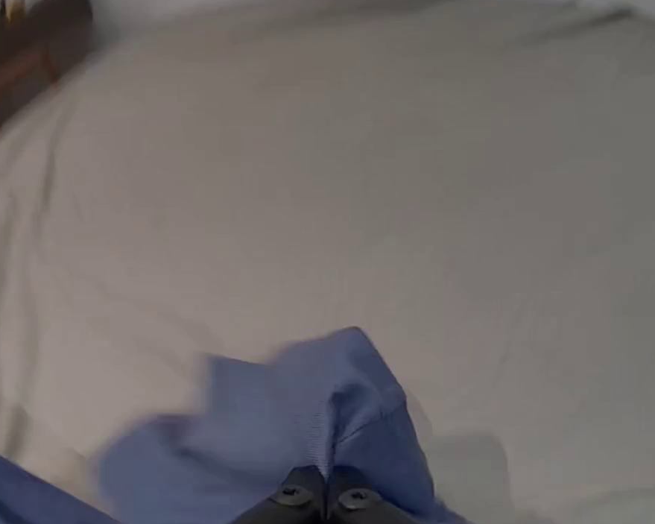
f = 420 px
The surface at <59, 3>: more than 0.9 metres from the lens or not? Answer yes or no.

Yes

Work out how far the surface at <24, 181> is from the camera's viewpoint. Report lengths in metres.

0.610

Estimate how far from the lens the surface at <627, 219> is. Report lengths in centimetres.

33.0

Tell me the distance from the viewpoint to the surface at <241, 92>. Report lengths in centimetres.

62.9

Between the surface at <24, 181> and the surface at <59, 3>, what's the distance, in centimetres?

106.8

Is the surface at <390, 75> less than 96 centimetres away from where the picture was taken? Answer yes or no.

Yes

